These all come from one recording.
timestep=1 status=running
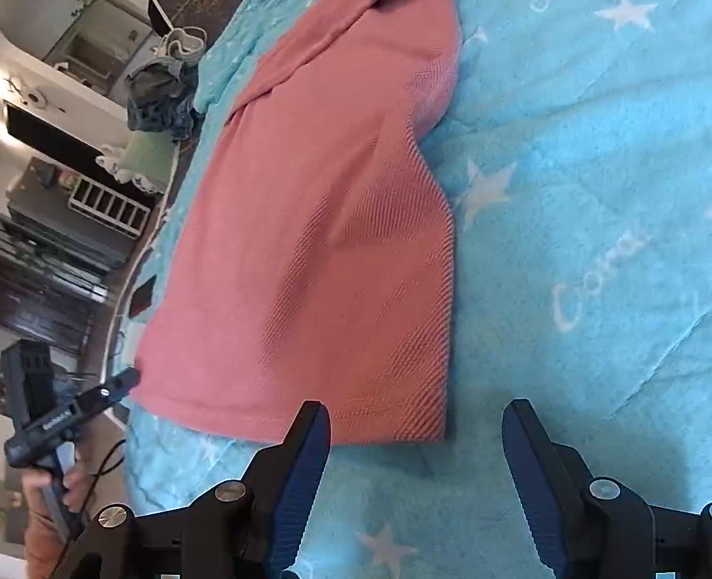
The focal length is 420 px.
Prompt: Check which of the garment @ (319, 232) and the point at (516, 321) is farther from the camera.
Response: garment @ (319, 232)

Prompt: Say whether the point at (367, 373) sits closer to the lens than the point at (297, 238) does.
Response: Yep

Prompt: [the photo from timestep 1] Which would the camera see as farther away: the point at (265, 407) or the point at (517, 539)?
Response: point at (265, 407)

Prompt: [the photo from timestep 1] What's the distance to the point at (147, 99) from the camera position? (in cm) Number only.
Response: 119.7

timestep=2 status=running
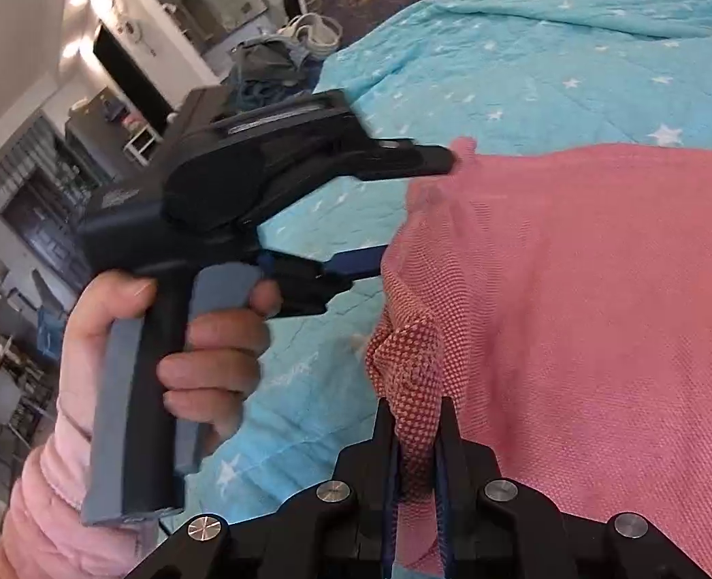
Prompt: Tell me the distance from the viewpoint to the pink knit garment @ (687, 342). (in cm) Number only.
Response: 12.6

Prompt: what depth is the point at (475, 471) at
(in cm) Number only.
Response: 8.1

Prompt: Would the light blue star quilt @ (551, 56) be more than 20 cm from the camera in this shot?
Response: Yep

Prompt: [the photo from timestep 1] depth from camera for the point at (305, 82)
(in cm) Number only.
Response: 34.3

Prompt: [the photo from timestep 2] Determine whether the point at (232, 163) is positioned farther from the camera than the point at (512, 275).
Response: Nope

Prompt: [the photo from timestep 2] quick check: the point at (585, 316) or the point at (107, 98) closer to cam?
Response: point at (585, 316)

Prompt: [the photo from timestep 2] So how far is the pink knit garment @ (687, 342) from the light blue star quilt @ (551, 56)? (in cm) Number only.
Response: 44.4

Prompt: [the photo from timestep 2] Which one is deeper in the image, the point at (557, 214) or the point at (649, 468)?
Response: point at (557, 214)

